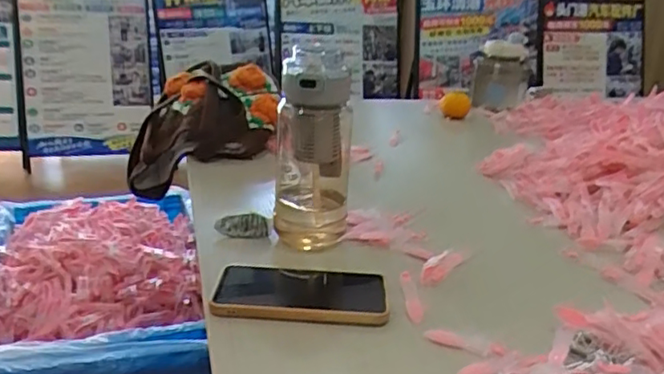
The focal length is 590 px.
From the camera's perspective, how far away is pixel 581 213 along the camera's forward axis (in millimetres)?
731

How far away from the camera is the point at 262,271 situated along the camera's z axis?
0.58 metres

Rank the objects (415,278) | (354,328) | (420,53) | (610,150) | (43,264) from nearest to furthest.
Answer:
(354,328) < (415,278) < (610,150) < (43,264) < (420,53)

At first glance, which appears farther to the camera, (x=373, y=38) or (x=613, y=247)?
(x=373, y=38)

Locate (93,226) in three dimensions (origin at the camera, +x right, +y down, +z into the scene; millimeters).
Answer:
(-530, 88, 1316)

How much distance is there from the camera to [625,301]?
1.843 feet

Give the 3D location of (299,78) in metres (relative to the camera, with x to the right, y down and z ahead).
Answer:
(-0.030, -0.100, 0.547)

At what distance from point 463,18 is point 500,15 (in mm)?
170

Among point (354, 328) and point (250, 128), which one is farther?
point (250, 128)

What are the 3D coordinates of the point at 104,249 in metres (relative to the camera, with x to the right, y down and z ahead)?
(-0.448, 0.123, 1.168)

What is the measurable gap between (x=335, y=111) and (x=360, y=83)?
2070 millimetres

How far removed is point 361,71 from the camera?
2.68 meters

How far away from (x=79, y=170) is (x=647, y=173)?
2373mm

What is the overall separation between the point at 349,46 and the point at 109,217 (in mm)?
1634

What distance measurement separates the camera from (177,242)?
4.302 feet

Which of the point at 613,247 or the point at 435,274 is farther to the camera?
the point at 613,247

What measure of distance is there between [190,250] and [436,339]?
87.8cm

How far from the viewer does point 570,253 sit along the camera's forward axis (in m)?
0.65

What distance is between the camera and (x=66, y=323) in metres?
1.05

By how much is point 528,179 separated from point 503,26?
2.04 metres

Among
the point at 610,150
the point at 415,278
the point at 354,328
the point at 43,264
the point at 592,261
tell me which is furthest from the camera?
the point at 43,264

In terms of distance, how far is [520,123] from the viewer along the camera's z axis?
1.17 metres

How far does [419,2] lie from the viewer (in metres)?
2.55
